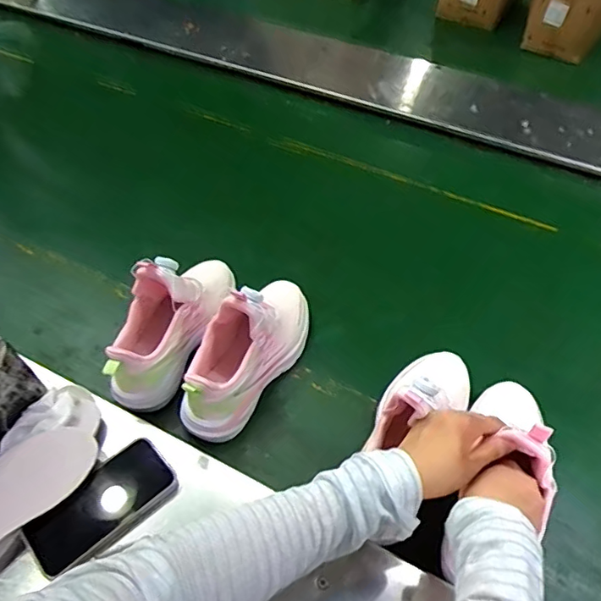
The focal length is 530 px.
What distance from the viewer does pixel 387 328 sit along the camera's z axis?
881 mm

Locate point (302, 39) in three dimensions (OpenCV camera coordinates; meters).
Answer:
(0.005, -0.624, 1.265)

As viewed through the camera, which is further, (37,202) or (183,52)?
(183,52)

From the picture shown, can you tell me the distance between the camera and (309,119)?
1.149 m

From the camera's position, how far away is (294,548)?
0.441 meters

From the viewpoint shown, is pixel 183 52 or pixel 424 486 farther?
pixel 183 52

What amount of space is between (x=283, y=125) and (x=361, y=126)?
0.545ft

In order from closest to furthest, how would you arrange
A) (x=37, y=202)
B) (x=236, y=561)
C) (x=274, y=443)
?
(x=236, y=561) → (x=274, y=443) → (x=37, y=202)

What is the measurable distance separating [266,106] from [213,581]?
96.1 centimetres

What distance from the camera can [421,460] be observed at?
487mm

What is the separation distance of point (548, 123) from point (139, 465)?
0.963 meters

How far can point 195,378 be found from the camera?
57.8 centimetres

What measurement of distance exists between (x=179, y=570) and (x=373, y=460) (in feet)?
0.623

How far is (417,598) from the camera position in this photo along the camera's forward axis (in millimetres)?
609

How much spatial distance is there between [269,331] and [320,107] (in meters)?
0.693

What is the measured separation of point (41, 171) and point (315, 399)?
51.2 centimetres

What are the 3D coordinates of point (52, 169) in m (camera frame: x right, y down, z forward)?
(-0.364, -0.192, 0.778)

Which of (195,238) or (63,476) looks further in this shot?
(195,238)

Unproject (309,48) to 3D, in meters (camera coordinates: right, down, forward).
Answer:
(0.022, -0.613, 1.290)

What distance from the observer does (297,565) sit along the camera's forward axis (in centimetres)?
44.8

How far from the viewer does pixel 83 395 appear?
2.072 feet

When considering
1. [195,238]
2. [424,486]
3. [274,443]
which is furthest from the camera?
[195,238]

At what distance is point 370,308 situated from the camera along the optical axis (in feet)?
2.862
